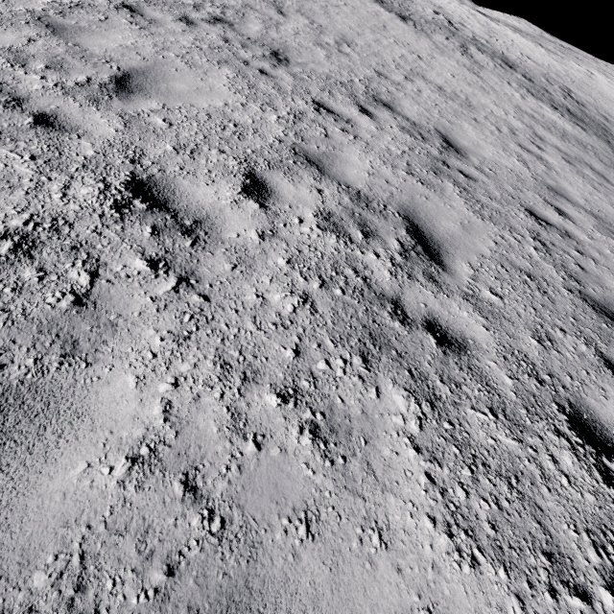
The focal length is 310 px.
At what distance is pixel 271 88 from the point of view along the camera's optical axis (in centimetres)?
524

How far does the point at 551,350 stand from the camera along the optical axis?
2896 mm

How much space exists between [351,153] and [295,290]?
120 inches

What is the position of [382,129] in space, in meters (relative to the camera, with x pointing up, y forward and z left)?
(3.21, 5.56, -1.36)

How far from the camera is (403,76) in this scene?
870cm

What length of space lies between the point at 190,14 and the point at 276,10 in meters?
3.72

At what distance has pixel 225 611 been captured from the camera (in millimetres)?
1188

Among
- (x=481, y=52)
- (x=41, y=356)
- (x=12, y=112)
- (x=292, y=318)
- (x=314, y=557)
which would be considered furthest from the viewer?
(x=481, y=52)

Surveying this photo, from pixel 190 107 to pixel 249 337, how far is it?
3.52 m

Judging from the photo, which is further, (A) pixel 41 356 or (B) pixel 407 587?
(A) pixel 41 356

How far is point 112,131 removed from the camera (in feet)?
10.2

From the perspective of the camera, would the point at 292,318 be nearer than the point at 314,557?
No

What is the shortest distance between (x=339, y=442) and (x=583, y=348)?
2924 mm

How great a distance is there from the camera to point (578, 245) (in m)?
4.88

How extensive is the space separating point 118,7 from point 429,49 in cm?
1115

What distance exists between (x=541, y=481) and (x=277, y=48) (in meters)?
8.87

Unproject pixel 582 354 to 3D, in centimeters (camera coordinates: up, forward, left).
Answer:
(-46, 300, -270)

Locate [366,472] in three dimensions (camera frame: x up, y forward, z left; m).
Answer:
(-0.91, 1.68, -0.33)

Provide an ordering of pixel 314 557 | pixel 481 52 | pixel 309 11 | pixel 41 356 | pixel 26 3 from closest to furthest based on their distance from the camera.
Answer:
pixel 314 557 < pixel 41 356 < pixel 26 3 < pixel 309 11 < pixel 481 52

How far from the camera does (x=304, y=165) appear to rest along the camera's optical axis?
3.83m

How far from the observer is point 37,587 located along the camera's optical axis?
1.09m

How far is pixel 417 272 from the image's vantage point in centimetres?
307

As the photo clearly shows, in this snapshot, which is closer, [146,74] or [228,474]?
[228,474]
